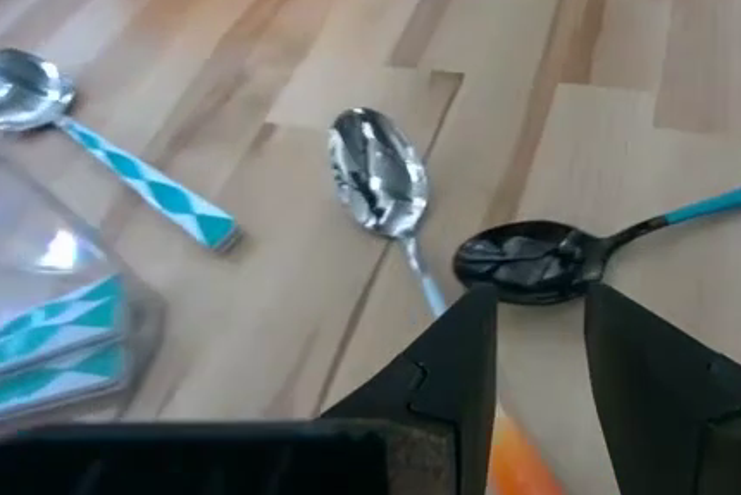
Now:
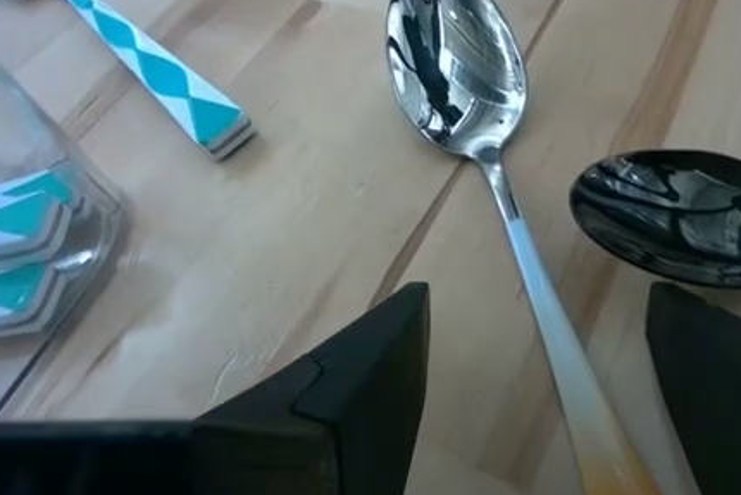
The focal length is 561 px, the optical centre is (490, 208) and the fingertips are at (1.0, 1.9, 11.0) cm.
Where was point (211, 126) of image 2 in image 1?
[214, 234]
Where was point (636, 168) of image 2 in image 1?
[479, 241]
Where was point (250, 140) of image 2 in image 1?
[241, 239]
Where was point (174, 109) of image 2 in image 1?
[186, 224]
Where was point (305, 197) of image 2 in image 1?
[286, 276]
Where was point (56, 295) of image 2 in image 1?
[131, 365]
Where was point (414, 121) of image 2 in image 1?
[357, 220]
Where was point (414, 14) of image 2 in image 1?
[347, 148]
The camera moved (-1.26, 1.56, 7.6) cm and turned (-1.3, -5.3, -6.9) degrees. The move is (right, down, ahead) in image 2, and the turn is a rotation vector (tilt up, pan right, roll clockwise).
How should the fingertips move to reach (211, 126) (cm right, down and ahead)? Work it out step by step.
Match in image 1: (214, 234)
Lens distortion: small
Without the rotation = (214, 234) rotated by (1.3, 5.3, 6.9) degrees = (275, 192)
Parallax in y = 192 - 126 = 66 px
Pixels from centre = 192 - 208 = -16 px
Depth = (focal length · move down - pixels from centre · move ahead) / parallax = (561 · 1.56 - (-16) · 7.6) / 66 = (875.16 - (-121.6)) / 66 = 996.76 / 66 = 15.1 cm
Right of the camera = (x - centre x) · depth / focal length = (211 - 490) · 15.1 / 561 = -7.5 cm
Down from the camera = (y - centre y) · depth / focal length = (126 - 208) · 15.1 / 561 = -2.2 cm
Offset = (right, down, depth) - fingertips = (-7.5, -2.2, 15.1) - (1.0, 1.9, 11.0) = (-8.5, -4.1, 4.1) cm
Between the fingers? no
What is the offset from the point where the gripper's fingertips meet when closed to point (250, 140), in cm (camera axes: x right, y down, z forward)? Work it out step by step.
Match in image 1: (241, 239)
Lens distortion: small
Without the rotation = (241, 239) rotated by (1.3, 5.3, 6.9) degrees = (300, 199)
Parallax in y = 199 - 140 = 59 px
Pixels from centre = 199 - 208 = -9 px
Depth = (focal length · move down - pixels from centre · move ahead) / parallax = (561 · 1.56 - (-9) · 7.6) / 59 = (875.16 - (-68.4)) / 59 = 943.56 / 59 = 16.0 cm
Right of the camera = (x - centre x) · depth / focal length = (250 - 490) · 16.0 / 561 = -6.8 cm
Down from the camera = (y - centre y) · depth / focal length = (140 - 208) · 16.0 / 561 = -1.9 cm
Offset = (right, down, depth) - fingertips = (-6.8, -1.9, 16.0) - (1.0, 1.9, 11.0) = (-7.8, -3.8, 5.0) cm
Between the fingers? no
